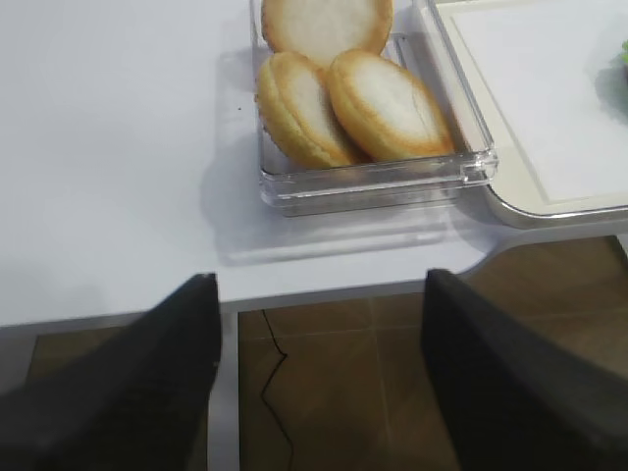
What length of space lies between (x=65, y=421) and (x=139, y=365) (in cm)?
1.9

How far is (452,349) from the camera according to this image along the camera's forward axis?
0.322 ft

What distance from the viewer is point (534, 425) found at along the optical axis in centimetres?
6.4

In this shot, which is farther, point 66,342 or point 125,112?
point 66,342

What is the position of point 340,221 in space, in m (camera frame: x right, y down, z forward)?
(0.017, 0.005, 0.318)

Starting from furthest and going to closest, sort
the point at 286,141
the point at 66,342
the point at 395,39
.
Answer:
the point at 66,342
the point at 395,39
the point at 286,141

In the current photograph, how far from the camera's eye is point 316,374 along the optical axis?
1.045m

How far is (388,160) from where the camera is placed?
285 mm

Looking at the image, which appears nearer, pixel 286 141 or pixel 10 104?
pixel 286 141

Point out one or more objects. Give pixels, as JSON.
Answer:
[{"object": "clear plastic box", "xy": [373, 177]}]

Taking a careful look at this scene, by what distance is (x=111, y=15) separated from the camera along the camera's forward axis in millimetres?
466

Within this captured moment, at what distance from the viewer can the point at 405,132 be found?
29.4 cm

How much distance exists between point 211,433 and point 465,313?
99.3 centimetres

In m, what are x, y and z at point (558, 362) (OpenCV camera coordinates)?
(0.038, 0.023, 0.075)

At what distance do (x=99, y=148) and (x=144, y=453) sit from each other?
1.093 feet

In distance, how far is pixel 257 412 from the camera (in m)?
1.005

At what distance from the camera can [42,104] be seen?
0.396m

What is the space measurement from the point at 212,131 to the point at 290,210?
0.105m
